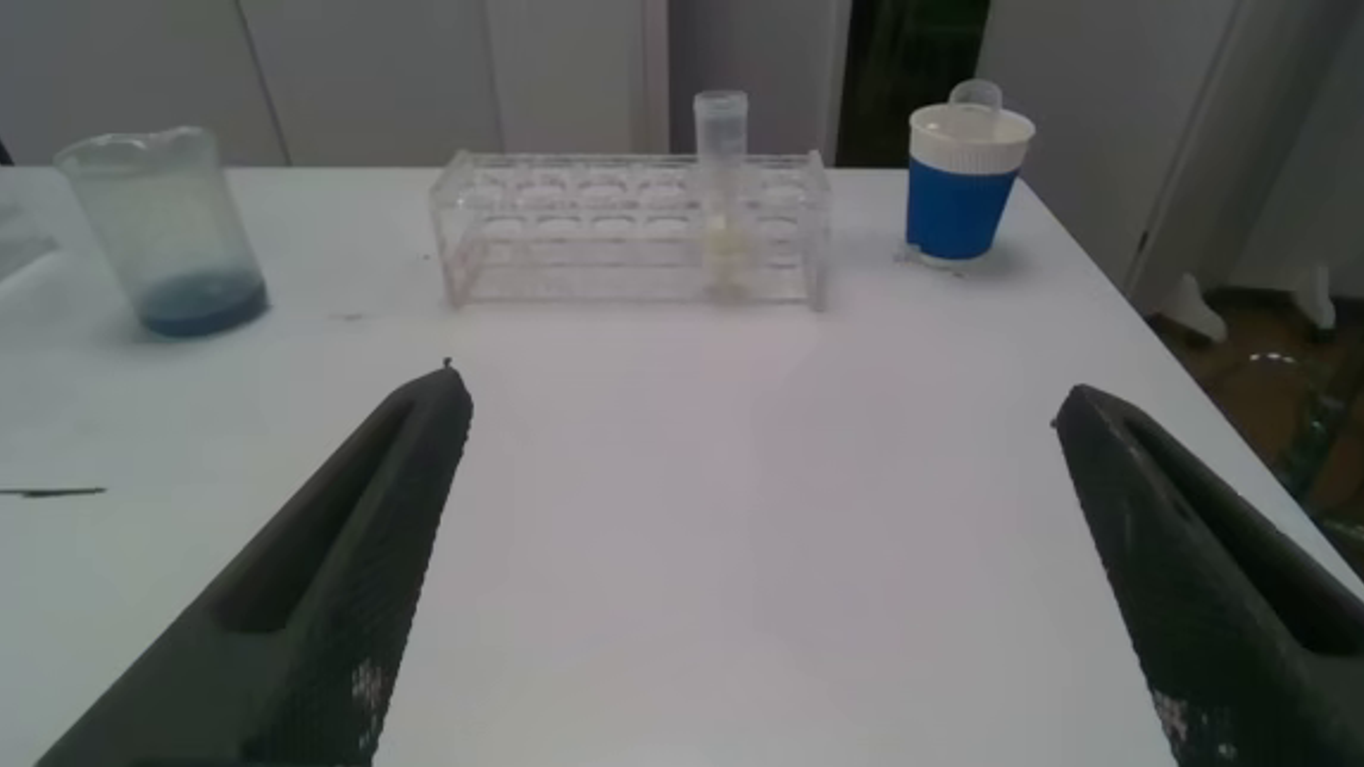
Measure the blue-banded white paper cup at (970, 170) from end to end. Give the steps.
True span ≈ 11.5 cm
Endpoints: (968, 259), (973, 81)
Span in pixels = √((973 − 968)² + (259 − 81)²) = 178 px
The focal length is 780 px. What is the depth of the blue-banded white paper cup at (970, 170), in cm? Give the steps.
Distance = focal length × true span / span in pixels = 780 × 11.5 / 178 = 50.4 cm
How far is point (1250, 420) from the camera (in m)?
1.490
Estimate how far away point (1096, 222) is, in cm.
156.8
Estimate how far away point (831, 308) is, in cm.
48.7
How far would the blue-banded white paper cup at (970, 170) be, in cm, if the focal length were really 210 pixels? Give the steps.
Distance = focal length × true span / span in pixels = 210 × 11.5 / 178 = 13.6 cm
